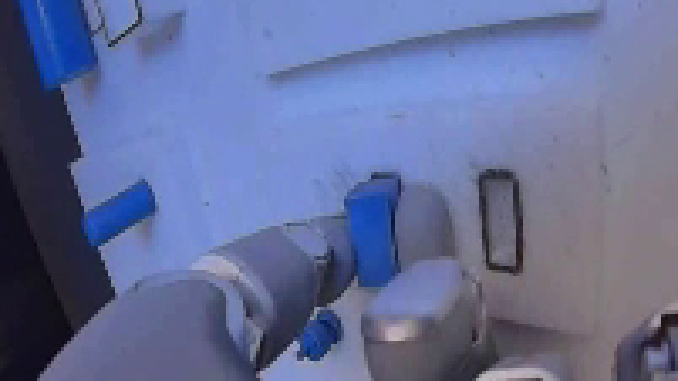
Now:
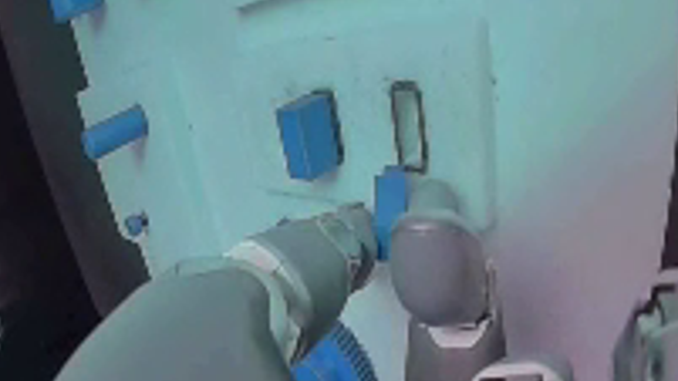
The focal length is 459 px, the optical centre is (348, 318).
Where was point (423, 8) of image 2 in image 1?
[518, 81]
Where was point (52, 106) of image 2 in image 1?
[45, 184]
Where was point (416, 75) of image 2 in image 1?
[513, 163]
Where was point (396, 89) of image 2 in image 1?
[486, 178]
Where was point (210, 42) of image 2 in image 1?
[232, 112]
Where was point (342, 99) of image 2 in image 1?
[412, 185]
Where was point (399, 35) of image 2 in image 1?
[492, 114]
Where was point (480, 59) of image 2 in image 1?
[593, 145]
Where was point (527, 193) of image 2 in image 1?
[637, 294]
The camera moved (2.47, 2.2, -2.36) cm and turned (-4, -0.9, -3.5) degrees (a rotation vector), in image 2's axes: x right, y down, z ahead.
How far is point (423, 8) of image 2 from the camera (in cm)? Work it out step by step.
In image 1: (518, 81)
Lens distortion: too large to triangulate
Estimated depth ≈ 12.3 cm
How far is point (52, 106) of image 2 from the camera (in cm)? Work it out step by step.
In image 1: (45, 184)
Lens distortion: too large to triangulate
Estimated depth ≈ 40.9 cm
